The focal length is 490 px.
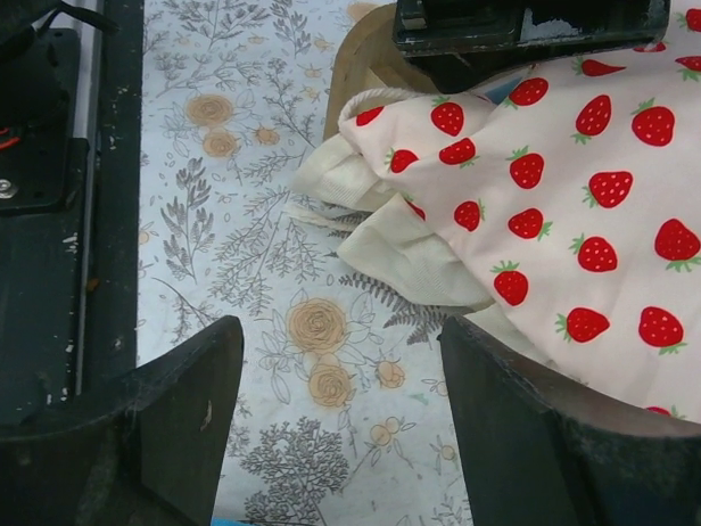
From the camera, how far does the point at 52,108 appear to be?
1.215ft

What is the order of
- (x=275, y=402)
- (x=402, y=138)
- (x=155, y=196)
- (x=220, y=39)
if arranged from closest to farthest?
(x=402, y=138) < (x=275, y=402) < (x=155, y=196) < (x=220, y=39)

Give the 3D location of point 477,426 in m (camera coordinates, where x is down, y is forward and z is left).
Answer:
(0.037, 0.110, -0.028)

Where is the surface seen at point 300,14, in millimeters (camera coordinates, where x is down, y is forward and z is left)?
(-256, 504, 51)

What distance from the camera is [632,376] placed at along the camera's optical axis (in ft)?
0.664

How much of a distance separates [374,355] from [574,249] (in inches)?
5.76

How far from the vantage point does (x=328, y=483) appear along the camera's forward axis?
277mm

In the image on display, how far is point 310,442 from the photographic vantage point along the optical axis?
0.944 feet

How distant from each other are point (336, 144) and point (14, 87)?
0.804 feet

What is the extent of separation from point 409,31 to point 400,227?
0.318ft

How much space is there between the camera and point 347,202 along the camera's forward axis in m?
0.273

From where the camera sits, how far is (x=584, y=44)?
192mm

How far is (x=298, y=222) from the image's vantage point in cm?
36.8

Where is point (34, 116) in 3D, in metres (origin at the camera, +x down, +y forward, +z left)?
(-0.109, 0.361, 0.236)

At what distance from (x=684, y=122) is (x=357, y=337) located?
21.1 cm

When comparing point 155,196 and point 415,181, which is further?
point 155,196

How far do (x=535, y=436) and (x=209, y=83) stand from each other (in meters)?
0.429

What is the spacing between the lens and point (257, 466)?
27.7 cm

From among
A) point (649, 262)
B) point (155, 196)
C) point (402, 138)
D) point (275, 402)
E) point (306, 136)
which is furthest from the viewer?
point (306, 136)

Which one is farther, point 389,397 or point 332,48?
point 332,48

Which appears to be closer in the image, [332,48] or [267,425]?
[267,425]

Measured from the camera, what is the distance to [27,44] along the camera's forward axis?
32.6 cm

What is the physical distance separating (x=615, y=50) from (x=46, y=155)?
0.366 m
